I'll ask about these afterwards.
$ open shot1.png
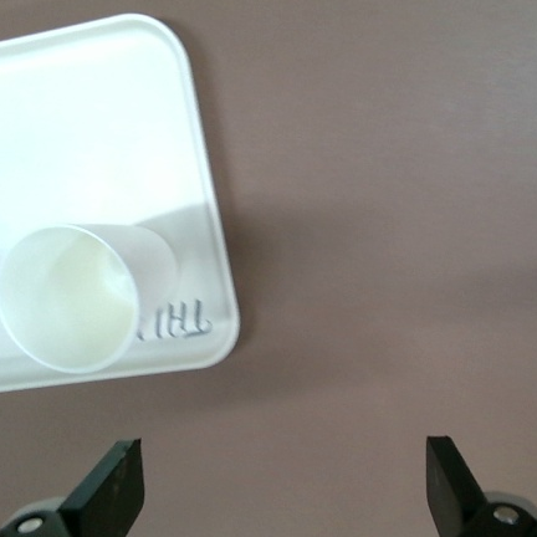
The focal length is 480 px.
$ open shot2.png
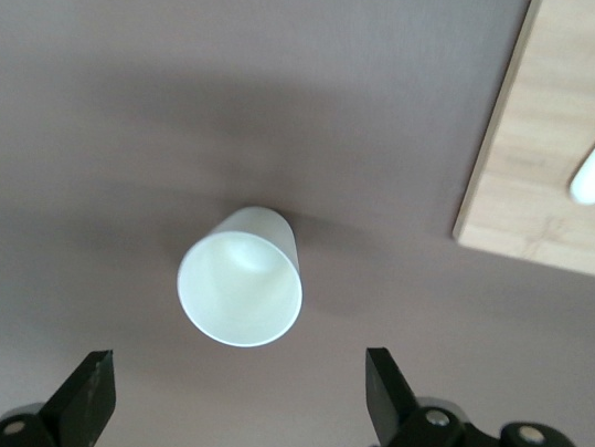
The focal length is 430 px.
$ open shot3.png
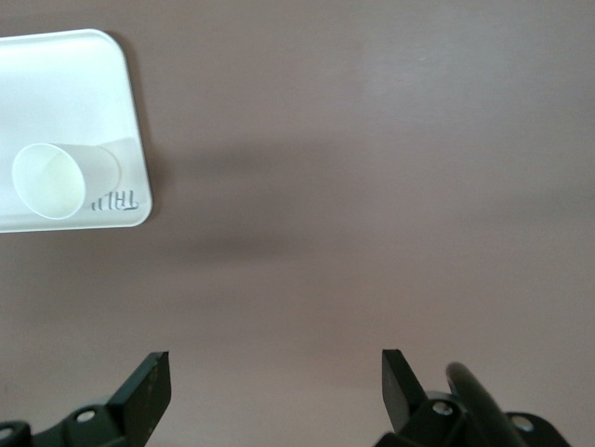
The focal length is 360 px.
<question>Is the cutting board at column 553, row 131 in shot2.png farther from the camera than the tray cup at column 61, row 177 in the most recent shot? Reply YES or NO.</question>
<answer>NO</answer>
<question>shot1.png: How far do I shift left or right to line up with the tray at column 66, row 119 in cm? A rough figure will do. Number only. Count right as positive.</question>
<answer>-15</answer>
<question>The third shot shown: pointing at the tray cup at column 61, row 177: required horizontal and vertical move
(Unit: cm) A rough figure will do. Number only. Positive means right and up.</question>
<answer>(-27, 9)</answer>
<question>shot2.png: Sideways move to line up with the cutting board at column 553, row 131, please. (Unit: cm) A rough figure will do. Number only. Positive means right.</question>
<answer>20</answer>
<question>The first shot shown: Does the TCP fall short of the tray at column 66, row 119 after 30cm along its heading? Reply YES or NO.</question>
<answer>NO</answer>
